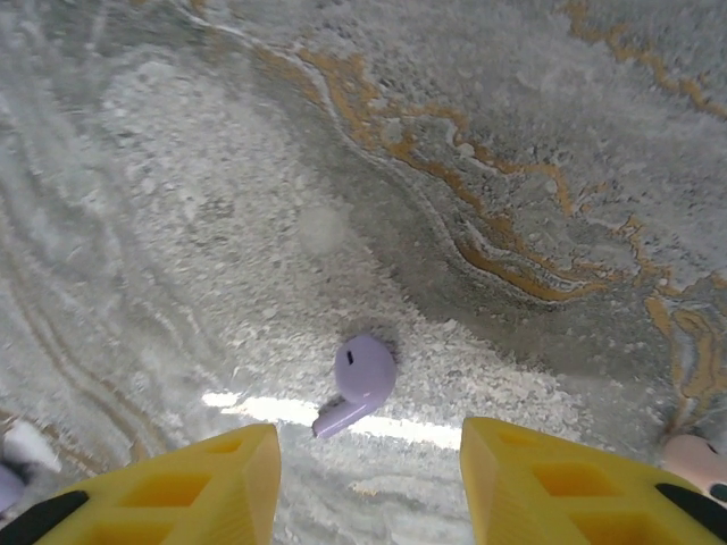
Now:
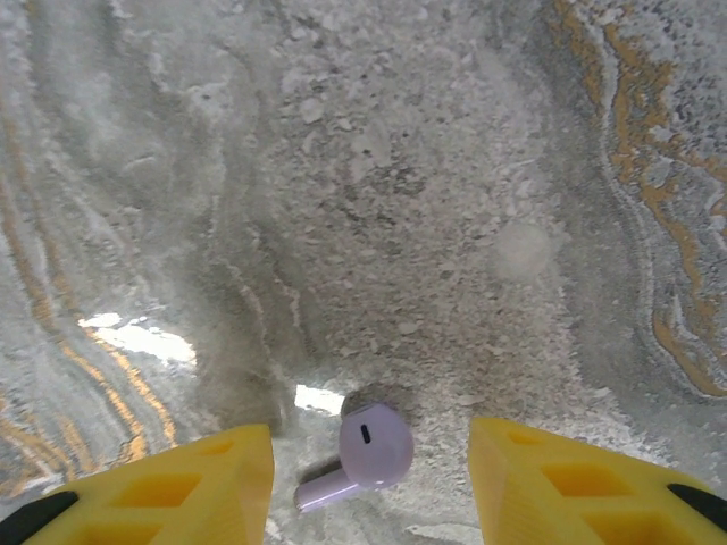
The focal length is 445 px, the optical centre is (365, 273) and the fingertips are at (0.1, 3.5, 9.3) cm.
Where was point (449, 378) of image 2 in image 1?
[318, 344]
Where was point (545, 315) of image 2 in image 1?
[365, 272]
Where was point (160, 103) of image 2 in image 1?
[72, 214]
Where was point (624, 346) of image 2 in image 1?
[446, 279]
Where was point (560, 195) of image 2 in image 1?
[328, 177]
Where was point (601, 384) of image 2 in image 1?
[445, 317]
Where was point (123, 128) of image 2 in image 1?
[59, 236]
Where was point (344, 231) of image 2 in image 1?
[199, 255]
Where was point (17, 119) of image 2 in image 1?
[11, 251]
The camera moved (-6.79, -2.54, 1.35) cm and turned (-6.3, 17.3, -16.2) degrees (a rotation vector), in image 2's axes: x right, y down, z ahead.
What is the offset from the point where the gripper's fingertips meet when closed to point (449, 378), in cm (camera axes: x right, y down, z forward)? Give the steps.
In image 1: (318, 344)
Lens distortion: small
Without the rotation = (318, 344) rotated by (6.3, -17.3, 16.2) degrees = (163, 262)
Shift in x = 163 − 449 = -286 px
Pixels from centre = 163 − 365 = -202 px
Depth = (focal length × move right − pixels from centre × move ahead) ÷ shift = (445 × (-6.79) − (-202) × 1.35) ÷ (-286) = (-3021.55 − (-272.7)) ÷ (-286) = -2748.85 ÷ (-286) = 9.6 cm
Right of the camera = (x − centre x) × depth ÷ focal length = (449 − 365) × 9.6 ÷ 445 = 1.8 cm
Down from the camera = (y − centre y) × depth ÷ focal length = (378 − 273) × 9.6 ÷ 445 = 2.3 cm
From the fingertips = (right, down, depth) − fingertips = (1.8, 2.3, 9.6) − (0.1, 3.5, 9.3) = (1.7, -1.2, 0.3) cm
Is that point where the fingertips would close? maybe
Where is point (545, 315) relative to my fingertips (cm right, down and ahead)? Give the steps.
In image 1: (365, 272)
Lens distortion: small
Without the rotation = (365, 272) rotated by (6.3, -17.3, 16.2) degrees = (235, 202)
Shift in x = 235 − 545 = -310 px
Pixels from centre = 235 − 365 = -130 px
Depth = (focal length × move right − pixels from centre × move ahead) ÷ shift = (445 × (-6.79) − (-130) × 1.35) ÷ (-310) = (-3021.55 − (-175.5)) ÷ (-310) = -2846.05 ÷ (-310) = 9.2 cm
Right of the camera = (x − centre x) × depth ÷ focal length = (545 − 365) × 9.2 ÷ 445 = 3.7 cm
Down from the camera = (y − centre y) × depth ÷ focal length = (315 − 273) × 9.2 ÷ 445 = 0.9 cm
From the fingertips = (right, down, depth) − fingertips = (3.7, 0.9, 9.2) − (0.1, 3.5, 9.3) = (3.6, -2.6, -0.1) cm
Is that point where the fingertips would close? no
